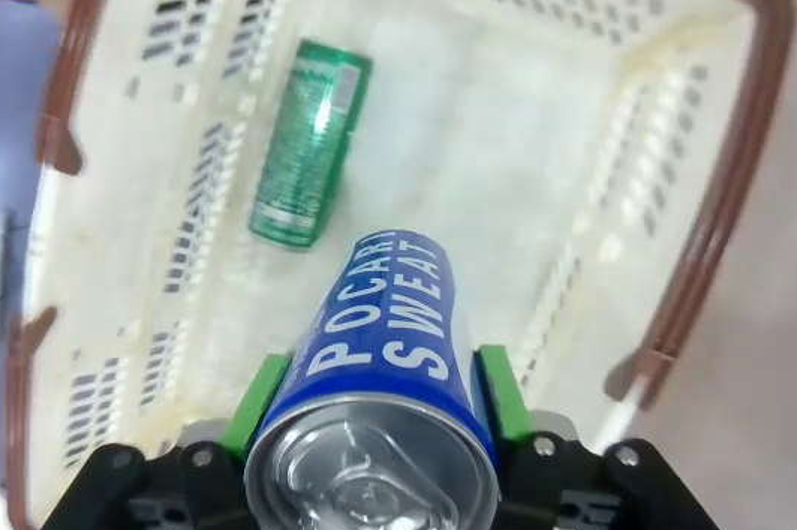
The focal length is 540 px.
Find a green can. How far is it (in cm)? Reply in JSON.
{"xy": [306, 144], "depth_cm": 32.3}
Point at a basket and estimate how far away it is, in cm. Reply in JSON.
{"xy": [703, 214], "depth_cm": 14.1}
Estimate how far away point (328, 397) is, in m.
0.10
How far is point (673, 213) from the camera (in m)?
0.17
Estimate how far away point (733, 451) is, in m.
0.33
